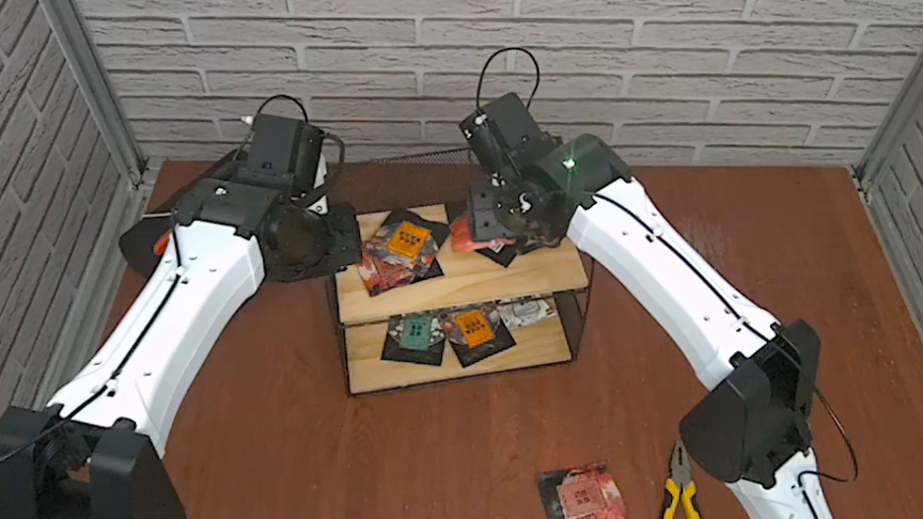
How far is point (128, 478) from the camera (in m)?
0.436
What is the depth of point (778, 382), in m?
0.636
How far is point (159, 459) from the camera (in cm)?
45.9
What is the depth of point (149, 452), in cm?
44.6
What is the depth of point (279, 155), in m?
0.664
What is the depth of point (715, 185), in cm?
121.9
